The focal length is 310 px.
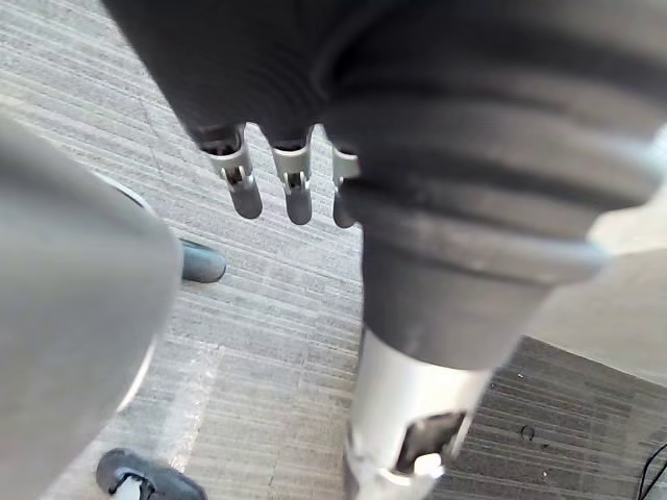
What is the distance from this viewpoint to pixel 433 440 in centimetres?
8.6

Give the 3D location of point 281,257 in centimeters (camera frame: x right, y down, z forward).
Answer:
(-12.5, -0.4, 65.4)

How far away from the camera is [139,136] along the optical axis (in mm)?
598

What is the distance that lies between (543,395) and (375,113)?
1012 mm

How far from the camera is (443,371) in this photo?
0.072 metres

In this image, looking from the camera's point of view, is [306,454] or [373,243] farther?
[306,454]

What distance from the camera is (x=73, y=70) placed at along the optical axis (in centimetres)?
57.4

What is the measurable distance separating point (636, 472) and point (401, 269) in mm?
1388

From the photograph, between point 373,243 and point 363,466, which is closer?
point 373,243

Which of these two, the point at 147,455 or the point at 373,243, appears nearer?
the point at 373,243

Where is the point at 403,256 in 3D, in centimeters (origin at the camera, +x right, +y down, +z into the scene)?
(1.3, -0.1, 6.4)

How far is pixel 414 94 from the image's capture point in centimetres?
5.4

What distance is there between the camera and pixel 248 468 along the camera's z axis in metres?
0.603

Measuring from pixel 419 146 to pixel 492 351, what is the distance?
48 mm

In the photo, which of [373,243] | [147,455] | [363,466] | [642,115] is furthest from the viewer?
[147,455]

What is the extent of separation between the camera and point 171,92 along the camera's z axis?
8.2 centimetres

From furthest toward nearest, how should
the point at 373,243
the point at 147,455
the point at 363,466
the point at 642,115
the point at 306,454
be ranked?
the point at 306,454 → the point at 147,455 → the point at 363,466 → the point at 373,243 → the point at 642,115

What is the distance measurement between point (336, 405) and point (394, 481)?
2.025 feet

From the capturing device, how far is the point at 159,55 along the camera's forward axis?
68 millimetres

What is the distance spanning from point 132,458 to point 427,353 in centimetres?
66.1

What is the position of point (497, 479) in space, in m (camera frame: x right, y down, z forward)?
(0.378, 0.535, 0.767)

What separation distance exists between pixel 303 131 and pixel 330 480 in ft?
2.418

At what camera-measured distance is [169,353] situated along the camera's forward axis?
58.0 centimetres
